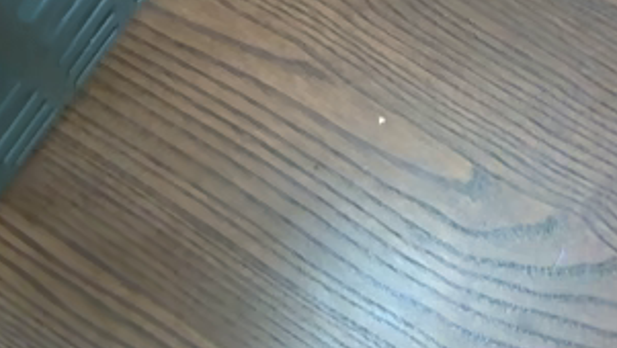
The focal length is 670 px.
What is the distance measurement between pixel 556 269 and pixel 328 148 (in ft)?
0.346

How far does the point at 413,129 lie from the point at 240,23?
8.6 centimetres

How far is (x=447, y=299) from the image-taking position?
0.951ft

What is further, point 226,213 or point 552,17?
point 552,17

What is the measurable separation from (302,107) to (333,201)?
0.042 metres

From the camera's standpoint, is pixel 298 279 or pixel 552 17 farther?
pixel 552 17

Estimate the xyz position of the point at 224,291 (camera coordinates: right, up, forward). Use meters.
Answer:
(-0.036, -0.049, 0.277)

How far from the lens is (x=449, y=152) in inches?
11.63

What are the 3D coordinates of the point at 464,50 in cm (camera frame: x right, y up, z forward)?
(6.3, 5.2, 30.0)

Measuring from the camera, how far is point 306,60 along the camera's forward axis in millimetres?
290

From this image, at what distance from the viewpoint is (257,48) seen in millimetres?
288

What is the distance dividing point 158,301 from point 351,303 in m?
0.080

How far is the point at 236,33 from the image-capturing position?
287 mm

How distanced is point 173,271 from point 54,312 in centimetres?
5.4

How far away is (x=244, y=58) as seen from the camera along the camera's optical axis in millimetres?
287

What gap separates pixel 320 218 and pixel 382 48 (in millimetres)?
77

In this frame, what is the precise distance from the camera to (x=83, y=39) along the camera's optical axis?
0.763 feet

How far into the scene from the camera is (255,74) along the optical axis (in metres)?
0.287

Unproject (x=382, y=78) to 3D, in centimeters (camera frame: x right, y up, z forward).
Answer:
(2.9, 4.0, 29.4)

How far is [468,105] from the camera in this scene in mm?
298
